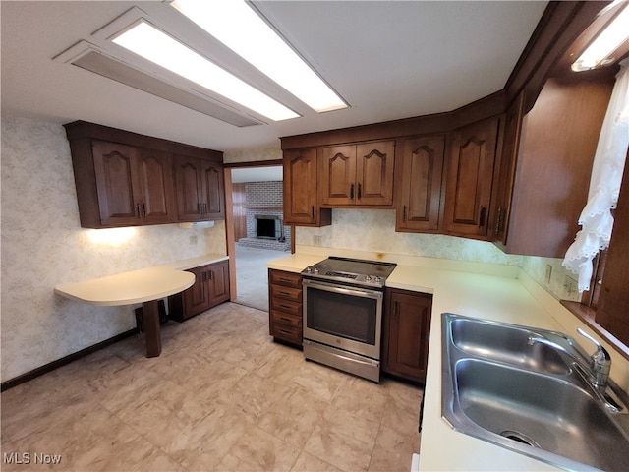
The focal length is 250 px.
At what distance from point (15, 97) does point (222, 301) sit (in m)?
3.00

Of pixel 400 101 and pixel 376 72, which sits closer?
pixel 376 72

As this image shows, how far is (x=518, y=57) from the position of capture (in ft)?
3.89

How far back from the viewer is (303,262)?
2791 mm

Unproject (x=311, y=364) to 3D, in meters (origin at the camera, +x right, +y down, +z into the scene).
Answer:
(-0.03, 1.30, 2.51)

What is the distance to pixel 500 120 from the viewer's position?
5.15ft

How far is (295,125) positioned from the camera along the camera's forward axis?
229 centimetres

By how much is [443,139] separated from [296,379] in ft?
8.11

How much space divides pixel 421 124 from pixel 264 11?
160cm

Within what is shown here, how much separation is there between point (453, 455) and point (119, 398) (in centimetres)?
254

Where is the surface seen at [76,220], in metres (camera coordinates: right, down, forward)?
(-2.39, -0.15, 2.49)

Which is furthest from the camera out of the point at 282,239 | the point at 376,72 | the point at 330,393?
the point at 282,239

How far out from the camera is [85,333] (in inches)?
104

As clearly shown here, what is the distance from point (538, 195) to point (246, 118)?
2.04m

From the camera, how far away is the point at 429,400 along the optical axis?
0.88m

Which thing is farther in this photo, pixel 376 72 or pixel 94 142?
pixel 94 142

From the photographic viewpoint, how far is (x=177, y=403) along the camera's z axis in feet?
6.61

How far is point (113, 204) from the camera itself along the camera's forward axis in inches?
96.7

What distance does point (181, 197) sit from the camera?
3.09 m

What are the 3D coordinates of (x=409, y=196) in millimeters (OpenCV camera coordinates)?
(851, -357, 2225)

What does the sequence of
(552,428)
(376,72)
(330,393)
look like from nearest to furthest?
1. (552,428)
2. (376,72)
3. (330,393)

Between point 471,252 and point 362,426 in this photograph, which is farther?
point 471,252

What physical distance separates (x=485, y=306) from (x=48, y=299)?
3.74 m
